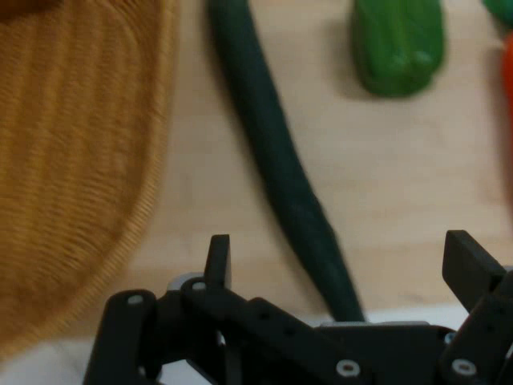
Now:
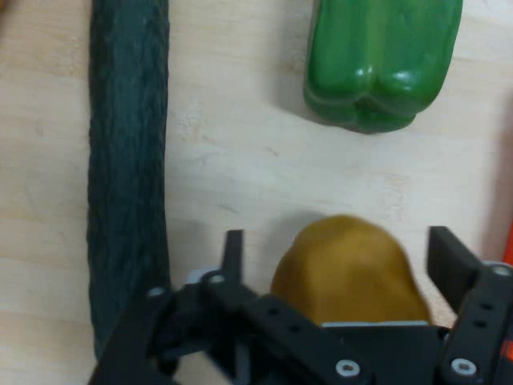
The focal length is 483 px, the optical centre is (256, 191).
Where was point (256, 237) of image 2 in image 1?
[358, 175]
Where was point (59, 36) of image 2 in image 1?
[199, 90]
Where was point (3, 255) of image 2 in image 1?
[213, 223]
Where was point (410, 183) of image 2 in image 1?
[440, 121]
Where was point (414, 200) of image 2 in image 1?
[446, 130]
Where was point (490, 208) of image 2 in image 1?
[492, 123]
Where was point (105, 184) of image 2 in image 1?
[270, 160]
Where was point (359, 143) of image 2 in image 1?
[401, 105]
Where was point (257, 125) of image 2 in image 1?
[336, 111]
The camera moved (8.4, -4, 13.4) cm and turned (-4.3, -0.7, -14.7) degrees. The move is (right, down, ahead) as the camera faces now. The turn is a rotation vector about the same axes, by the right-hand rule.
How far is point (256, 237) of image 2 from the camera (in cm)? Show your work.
Same point in image 1: (358, 175)
Lens distortion: small
Corrected for the turn = (358, 175) rotated by (4.3, 0.7, 14.7) degrees = (370, 166)
Shift in x = 370 - 256 = 114 px
Pixels from centre = 370 - 256 = 114 px
Depth = (focal length * move right - pixels from centre * move ahead) / shift = (483 * 8.4 - 114 * 13.4) / 114 = (4057.2 - 1527.6) / 114 = 2529.6 / 114 = 22.2 cm
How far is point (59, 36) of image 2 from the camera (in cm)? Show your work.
Same point in image 1: (199, 90)
Lens distortion: small
Corrected for the turn = (199, 90) rotated by (4.3, 0.7, 14.7) degrees = (237, 41)
Shift in x = 237 - 59 = 178 px
Pixels from centre = 237 - 256 = -19 px
Depth = (focal length * move right - pixels from centre * move ahead) / shift = (483 * 8.4 - (-19) * 13.4) / 178 = (4057.2 - (-254.6)) / 178 = 4311.8 / 178 = 24.2 cm
